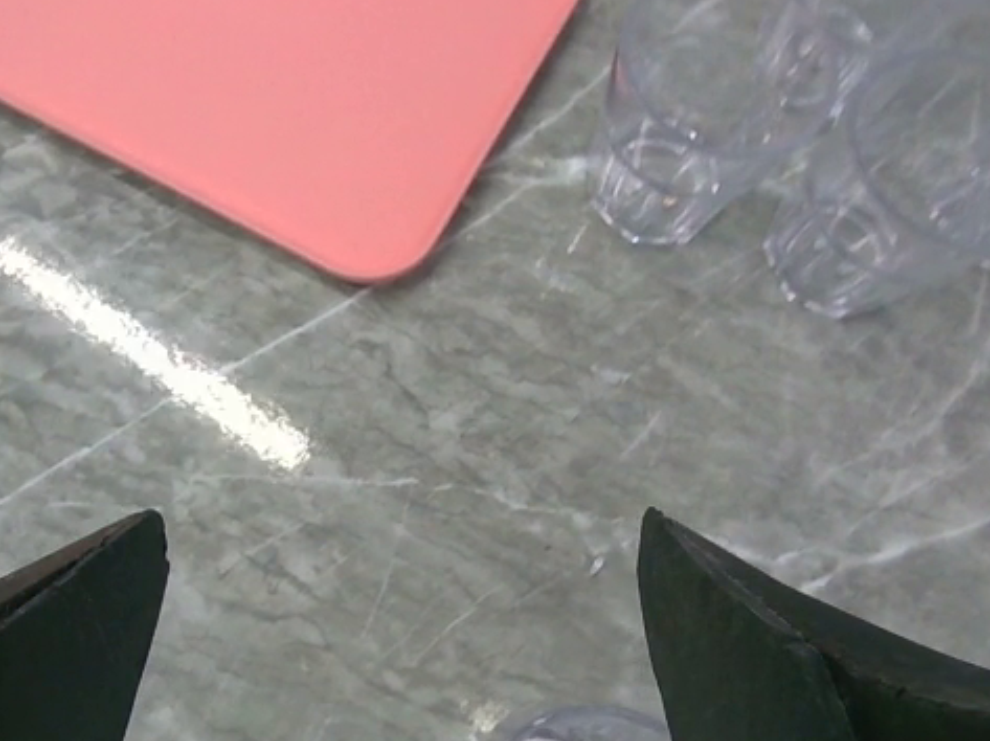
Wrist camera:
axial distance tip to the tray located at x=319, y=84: 29.4 centimeters
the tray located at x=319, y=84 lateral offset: 4.8 centimeters to the left
